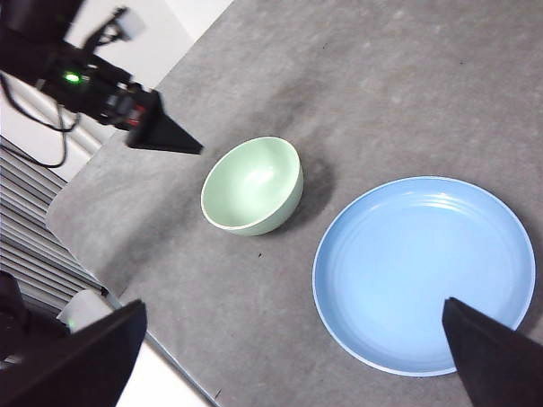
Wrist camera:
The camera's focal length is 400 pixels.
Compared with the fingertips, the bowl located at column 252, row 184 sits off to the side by 2.2 in to the left.
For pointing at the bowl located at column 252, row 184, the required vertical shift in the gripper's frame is down.
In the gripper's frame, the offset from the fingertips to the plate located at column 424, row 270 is 4.9 in to the right, 4.7 in down and 9.4 in forward.
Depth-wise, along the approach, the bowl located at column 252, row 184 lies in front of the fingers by 16.7 in.
